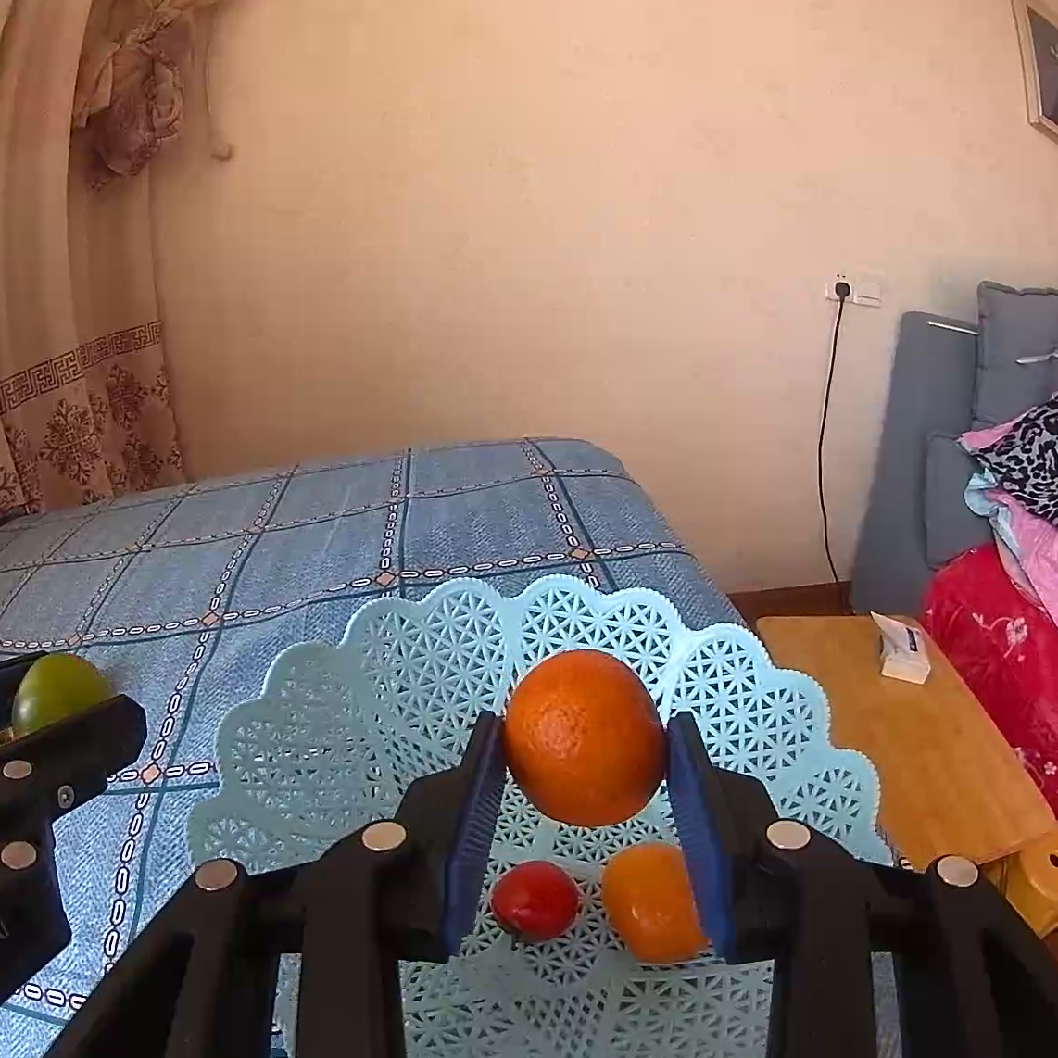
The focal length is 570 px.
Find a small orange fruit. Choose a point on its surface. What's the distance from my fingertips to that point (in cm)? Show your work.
Where the fingertips would meet: at (585, 744), depth ≈ 12.9 cm
Small orange fruit: at (585, 734), depth ≈ 10.9 cm
Forward = object depth − fingertip depth = 10.9 − 12.9 = -2.0 cm
Right of the fingertips ≈ 0.0 cm
Down from the fingertips ≈ -0.8 cm
Total distance = √(forward² + right² + down²) = √((-2.0)² + 0.0² + (-0.8)²) = 2.2 cm
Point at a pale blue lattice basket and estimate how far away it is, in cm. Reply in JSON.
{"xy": [559, 1043], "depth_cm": 12.5}
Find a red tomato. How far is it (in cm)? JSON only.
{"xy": [533, 901], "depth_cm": 15.5}
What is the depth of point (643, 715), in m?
0.114
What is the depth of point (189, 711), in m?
0.252
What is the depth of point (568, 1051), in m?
0.121
